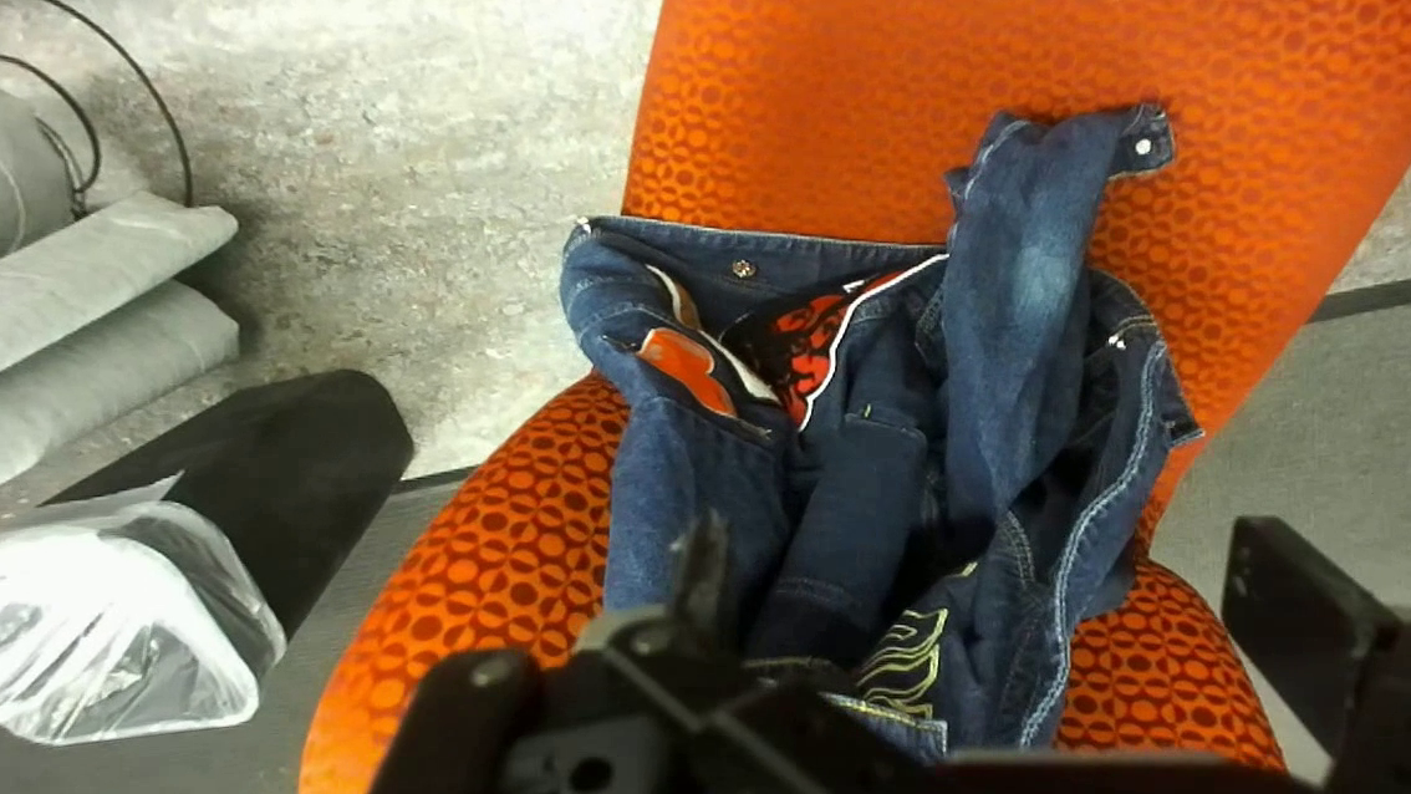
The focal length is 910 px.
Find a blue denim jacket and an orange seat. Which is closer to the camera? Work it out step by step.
Blue denim jacket: at (903, 398), depth: about 54.5 cm
Orange seat: at (826, 90), depth: about 60.8 cm
Compare the depths: 54.5 < 60.8
Closer: blue denim jacket
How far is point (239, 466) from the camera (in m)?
1.197
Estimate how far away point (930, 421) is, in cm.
54.3
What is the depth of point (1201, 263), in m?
0.627
